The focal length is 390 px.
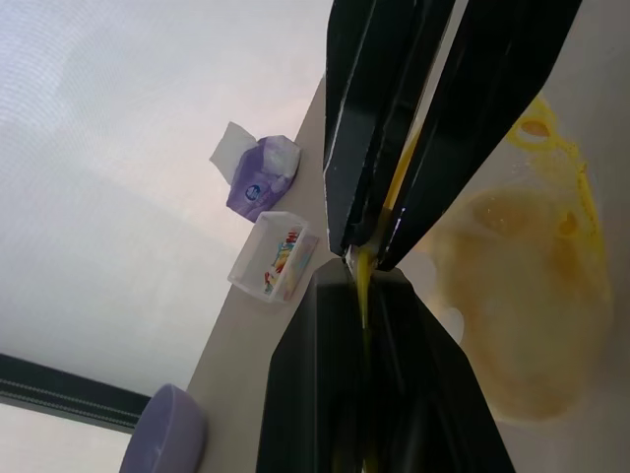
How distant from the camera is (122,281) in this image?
2.502 ft

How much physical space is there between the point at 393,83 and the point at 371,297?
1.45 inches

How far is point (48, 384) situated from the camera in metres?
0.706

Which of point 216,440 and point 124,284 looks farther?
point 124,284

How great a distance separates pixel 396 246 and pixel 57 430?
0.871m

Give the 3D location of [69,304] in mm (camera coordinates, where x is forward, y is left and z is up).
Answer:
(729, 470, -123)

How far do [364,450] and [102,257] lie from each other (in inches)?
31.59

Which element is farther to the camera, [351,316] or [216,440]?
[216,440]

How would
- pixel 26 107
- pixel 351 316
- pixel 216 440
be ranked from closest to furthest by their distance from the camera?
pixel 351 316 < pixel 216 440 < pixel 26 107

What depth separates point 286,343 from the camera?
0.227 feet

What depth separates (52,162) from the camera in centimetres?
69.3

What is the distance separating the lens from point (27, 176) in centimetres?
68.1

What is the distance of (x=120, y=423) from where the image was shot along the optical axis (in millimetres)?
741

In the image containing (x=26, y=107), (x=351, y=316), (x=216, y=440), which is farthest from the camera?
(x=26, y=107)

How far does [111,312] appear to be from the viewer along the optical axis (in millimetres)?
759

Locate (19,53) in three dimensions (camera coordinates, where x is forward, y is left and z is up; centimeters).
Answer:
(64.0, 50.0, 31.3)

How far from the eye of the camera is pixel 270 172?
0.625m

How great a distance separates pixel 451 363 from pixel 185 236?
0.796 meters

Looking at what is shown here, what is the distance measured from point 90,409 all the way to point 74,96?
57.9 cm

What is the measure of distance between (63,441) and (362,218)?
877 mm

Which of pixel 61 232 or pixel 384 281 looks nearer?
pixel 384 281

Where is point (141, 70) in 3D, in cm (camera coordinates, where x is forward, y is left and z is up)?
(71.7, 32.8, 31.7)

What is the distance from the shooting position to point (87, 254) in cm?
73.4
